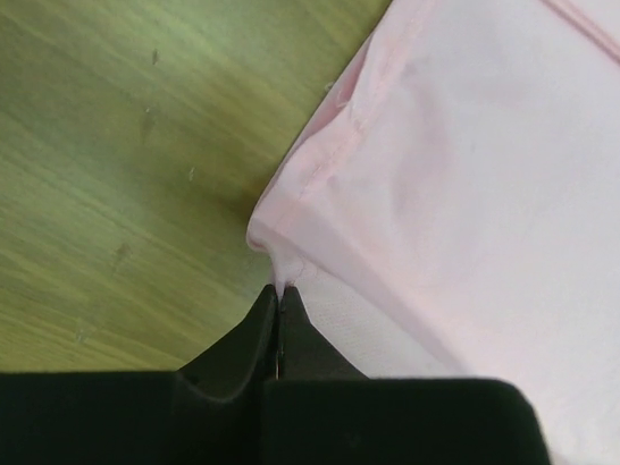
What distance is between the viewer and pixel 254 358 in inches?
3.35

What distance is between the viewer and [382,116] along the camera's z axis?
7.74 inches

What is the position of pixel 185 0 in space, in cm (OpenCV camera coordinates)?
(-4.8, -8.9, 16.9)

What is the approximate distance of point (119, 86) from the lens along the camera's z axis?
0.567ft

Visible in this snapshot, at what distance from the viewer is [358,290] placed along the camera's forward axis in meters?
0.216

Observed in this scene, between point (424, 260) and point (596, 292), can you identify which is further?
point (596, 292)

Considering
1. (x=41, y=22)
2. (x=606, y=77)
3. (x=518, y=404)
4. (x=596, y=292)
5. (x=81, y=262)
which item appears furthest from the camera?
(x=596, y=292)

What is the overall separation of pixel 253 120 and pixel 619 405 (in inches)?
11.34

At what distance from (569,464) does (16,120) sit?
360 millimetres

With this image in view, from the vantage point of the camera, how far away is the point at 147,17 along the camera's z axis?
0.168m

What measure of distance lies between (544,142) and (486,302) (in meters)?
0.086

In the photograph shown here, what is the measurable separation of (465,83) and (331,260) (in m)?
0.099

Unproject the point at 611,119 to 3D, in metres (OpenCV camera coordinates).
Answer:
(0.149, -0.056, 0.222)

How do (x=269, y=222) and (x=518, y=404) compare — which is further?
(x=269, y=222)

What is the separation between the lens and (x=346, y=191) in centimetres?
20.2

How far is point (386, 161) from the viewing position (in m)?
0.203

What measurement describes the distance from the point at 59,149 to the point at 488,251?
0.204 m

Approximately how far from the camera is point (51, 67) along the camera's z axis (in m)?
0.166

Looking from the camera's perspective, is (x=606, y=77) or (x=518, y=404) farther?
(x=606, y=77)

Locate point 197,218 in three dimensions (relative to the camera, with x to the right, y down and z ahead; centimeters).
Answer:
(-4.9, -0.6, 19.4)

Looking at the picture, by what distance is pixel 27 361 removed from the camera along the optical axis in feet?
0.645

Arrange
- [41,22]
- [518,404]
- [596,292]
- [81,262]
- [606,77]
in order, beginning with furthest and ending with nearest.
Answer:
[596,292], [606,77], [81,262], [41,22], [518,404]

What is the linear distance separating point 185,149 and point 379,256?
10.1 centimetres
